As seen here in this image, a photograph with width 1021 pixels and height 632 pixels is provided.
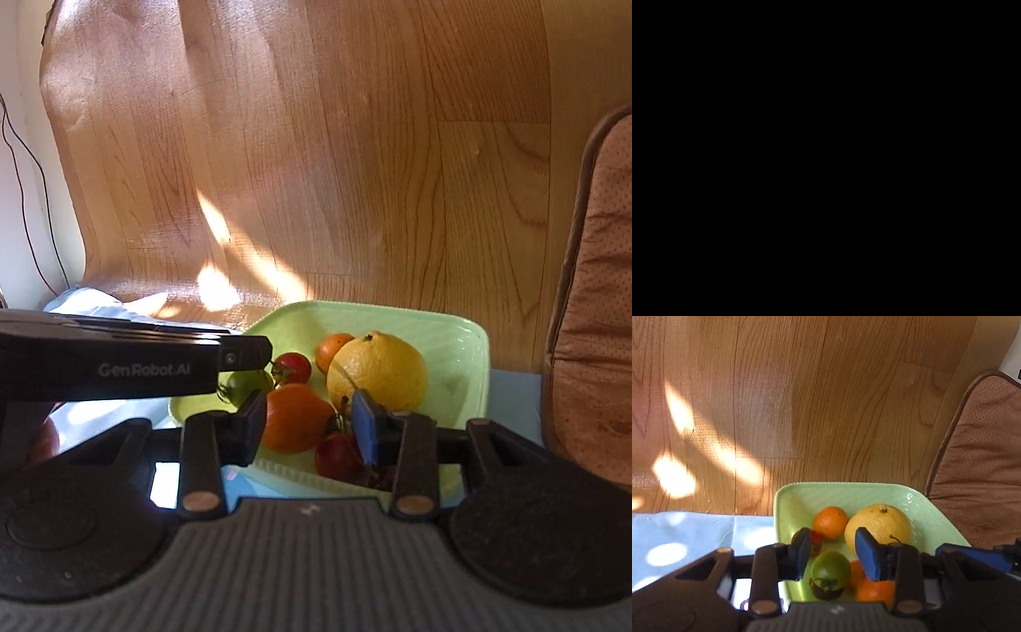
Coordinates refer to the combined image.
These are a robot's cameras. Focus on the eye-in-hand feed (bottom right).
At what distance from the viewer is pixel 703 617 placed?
51 millimetres

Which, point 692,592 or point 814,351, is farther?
point 814,351

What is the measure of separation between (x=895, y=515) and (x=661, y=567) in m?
0.230

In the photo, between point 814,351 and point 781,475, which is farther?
point 781,475

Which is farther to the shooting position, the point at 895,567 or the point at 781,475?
the point at 781,475

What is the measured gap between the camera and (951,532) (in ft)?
0.741

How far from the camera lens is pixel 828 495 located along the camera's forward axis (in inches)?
10.85

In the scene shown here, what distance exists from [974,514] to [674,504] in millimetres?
432

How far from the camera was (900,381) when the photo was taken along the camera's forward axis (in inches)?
10.91

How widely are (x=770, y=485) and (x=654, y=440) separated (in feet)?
0.564

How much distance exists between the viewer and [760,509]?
0.969 ft

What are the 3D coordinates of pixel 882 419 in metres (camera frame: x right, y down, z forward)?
(0.073, -0.070, 0.310)

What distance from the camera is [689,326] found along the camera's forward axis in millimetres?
197

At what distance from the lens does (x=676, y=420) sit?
253mm

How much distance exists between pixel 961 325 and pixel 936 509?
0.755 ft

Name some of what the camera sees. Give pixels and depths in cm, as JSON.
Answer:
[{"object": "green tomato", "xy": [830, 569], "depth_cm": 15.6}, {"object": "yellow citrus", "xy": [879, 525], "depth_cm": 21.4}, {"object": "green bowl", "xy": [936, 510], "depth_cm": 25.4}]

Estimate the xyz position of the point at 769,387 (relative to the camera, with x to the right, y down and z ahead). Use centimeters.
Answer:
(-6.3, -9.5, 25.4)

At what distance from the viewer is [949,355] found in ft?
0.847
